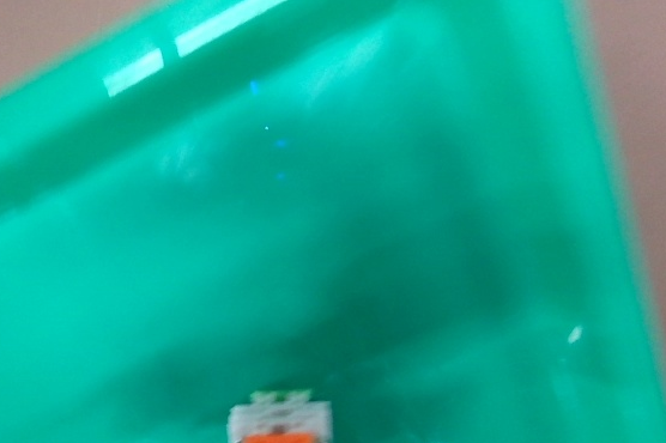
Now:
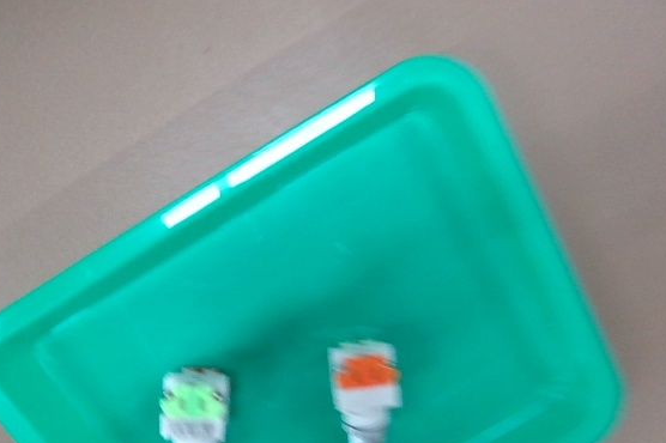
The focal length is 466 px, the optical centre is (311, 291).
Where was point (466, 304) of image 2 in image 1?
[462, 349]
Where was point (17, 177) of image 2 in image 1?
out of view
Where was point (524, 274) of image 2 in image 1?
[562, 314]
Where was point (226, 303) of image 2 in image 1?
[72, 321]
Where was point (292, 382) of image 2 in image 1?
[182, 442]
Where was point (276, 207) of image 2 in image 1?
[149, 169]
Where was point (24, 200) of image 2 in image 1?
out of view
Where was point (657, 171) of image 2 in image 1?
out of view
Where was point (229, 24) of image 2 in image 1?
out of view
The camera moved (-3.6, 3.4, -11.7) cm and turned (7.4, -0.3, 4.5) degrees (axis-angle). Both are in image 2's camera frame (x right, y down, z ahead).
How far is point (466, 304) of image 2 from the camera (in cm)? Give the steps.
Same point in image 1: (462, 349)
Lens distortion: small
Corrected for the turn = (462, 349) rotated by (-7.4, 0.3, -4.5) degrees = (475, 399)
Shift in y = 399 - 304 = 95 px
Pixels from centre = 399 - 291 = 108 px
Depth = (focal length * move down - pixels from centre * move ahead) / shift = (466 * 3.4 - 108 * (-11.7)) / 95 = (1584.4 - (-1263.6)) / 95 = 2848 / 95 = 30.0 cm
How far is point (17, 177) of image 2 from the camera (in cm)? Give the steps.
Same point in image 1: out of view, so can't triangulate
Estimated depth ≈ 26.8 cm
